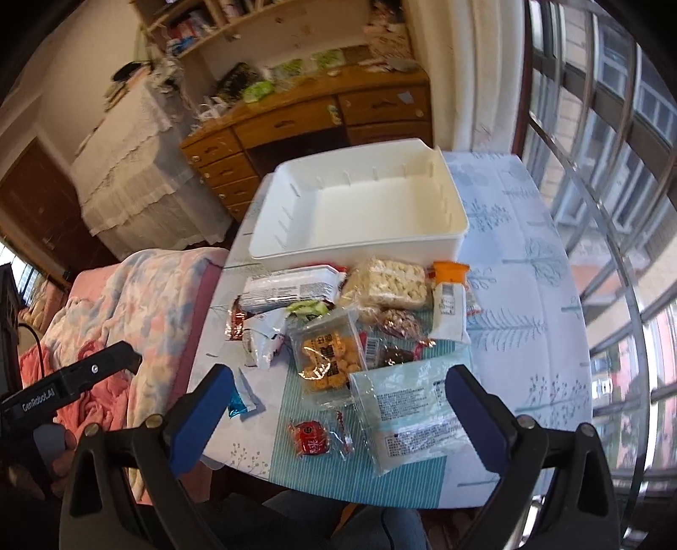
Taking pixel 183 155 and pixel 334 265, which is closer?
pixel 334 265

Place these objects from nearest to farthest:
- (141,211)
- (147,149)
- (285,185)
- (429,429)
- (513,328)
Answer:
(429,429) → (513,328) → (285,185) → (147,149) → (141,211)

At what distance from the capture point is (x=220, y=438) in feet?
1.085

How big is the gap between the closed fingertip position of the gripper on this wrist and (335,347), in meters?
0.189

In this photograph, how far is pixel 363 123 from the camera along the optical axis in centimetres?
86.3

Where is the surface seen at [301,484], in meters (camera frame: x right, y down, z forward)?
(-0.050, 0.258, 0.274)

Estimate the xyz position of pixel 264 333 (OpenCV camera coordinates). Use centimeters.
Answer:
(-9.7, 5.4, 32.3)

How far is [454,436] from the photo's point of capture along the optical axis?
0.780 feet

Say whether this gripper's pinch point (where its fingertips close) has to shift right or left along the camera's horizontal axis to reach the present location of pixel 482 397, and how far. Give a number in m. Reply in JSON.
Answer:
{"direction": "right", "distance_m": 0.052}

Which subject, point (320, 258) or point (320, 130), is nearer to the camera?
point (320, 258)

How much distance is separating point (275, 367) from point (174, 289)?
1.735 ft

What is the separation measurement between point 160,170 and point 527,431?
61.04 inches

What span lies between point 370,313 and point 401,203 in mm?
238

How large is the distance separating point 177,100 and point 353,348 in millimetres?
1565

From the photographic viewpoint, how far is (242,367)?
382mm

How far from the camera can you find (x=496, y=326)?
0.308 m

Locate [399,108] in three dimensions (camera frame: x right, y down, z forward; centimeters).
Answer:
(22.5, -68.7, 77.7)

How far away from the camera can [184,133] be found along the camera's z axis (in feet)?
3.442

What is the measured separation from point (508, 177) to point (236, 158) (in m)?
1.154

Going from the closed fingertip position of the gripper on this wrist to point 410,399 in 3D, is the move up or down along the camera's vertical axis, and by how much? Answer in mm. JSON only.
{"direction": "down", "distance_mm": 83}

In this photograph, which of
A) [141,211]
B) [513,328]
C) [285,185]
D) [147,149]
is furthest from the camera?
[141,211]

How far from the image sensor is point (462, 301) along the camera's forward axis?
301mm

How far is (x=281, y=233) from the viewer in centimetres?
46.4

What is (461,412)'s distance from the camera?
9.0 cm

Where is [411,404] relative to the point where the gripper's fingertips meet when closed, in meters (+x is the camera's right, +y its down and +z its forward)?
(0.078, 0.087, 0.129)

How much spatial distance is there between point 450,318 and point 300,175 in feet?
1.341

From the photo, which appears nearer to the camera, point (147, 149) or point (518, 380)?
point (518, 380)
